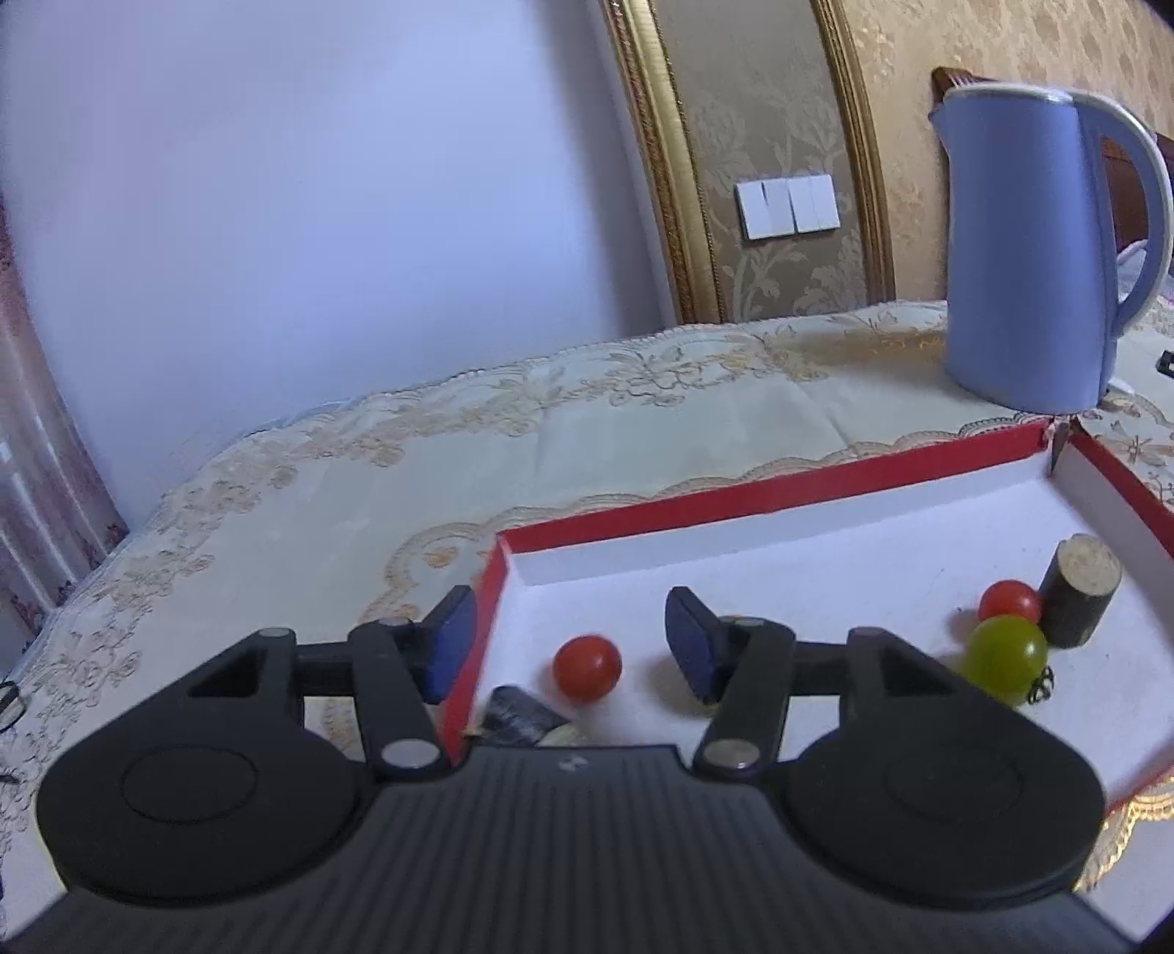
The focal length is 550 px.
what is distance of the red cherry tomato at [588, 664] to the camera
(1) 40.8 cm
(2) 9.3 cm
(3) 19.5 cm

3

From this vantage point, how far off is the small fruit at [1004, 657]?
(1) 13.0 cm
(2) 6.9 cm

1

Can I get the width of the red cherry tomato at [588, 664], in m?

0.026 m

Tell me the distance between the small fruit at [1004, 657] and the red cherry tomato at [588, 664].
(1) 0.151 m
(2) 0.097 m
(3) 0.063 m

1

